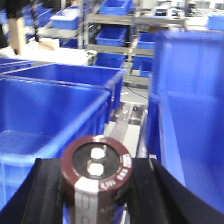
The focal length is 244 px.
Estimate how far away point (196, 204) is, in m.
0.078
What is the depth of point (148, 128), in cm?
69.8
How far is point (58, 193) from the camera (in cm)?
8.7
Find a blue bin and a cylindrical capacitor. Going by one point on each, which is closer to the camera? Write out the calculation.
Blue bin: pixel (27, 110), depth ≈ 70.1 cm
Cylindrical capacitor: pixel (96, 178), depth ≈ 9.1 cm
Compare the depths: 9.1 < 70.1
Closer: cylindrical capacitor
